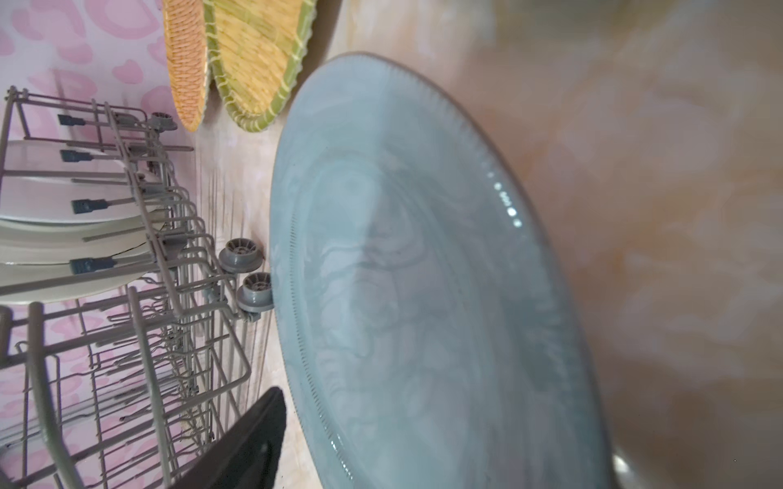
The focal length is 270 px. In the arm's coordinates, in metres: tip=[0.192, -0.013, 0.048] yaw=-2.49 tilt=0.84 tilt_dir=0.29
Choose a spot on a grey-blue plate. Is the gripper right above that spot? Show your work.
Grey-blue plate: at (436, 355)
Spot straight below the gripper: (437, 365)
Offset right in the image ≈ -0.001 m
Offset up in the image ≈ 0.003 m
Image right, in the arm's axes = (cos(yaw), sin(yaw)) = (cos(-2.49), sin(-2.49)) = (-0.795, -0.606)
Image up, in the arm's axes = (-sin(yaw), cos(yaw)) = (0.606, -0.795)
Move = offset right × image right + offset up × image up = -0.001 × (-0.795, -0.606) + 0.003 × (0.606, -0.795) = (0.003, -0.002) m
Goal = tip + move = (0.192, -0.013) + (0.003, -0.002) = (0.195, -0.015) m
Length of the move = √(0.003² + (-0.002)²) = 0.004 m
Lined up (within 0.02 m)? 0.004 < 0.02, so yes
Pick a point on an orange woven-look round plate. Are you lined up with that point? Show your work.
Orange woven-look round plate: at (189, 85)
Spot straight below the gripper: (437, 365)
Offset right in the image ≈ -0.365 m
Offset up in the image ≈ 0.181 m
Image right, in the arm's axes = (cos(yaw), sin(yaw)) = (cos(-2.49), sin(-2.49)) = (-0.795, -0.606)
Image up, in the arm's axes = (-sin(yaw), cos(yaw)) = (0.606, -0.795)
Move = offset right × image right + offset up × image up = -0.365 × (-0.795, -0.606) + 0.181 × (0.606, -0.795) = (0.400, 0.077) m
Goal = tip + move = (0.192, -0.013) + (0.400, 0.077) = (0.592, 0.064) m
Length of the move = √(0.400² + 0.077²) = 0.407 m
Lined up (within 0.02 m)? 0.407 ≥ 0.02, so no
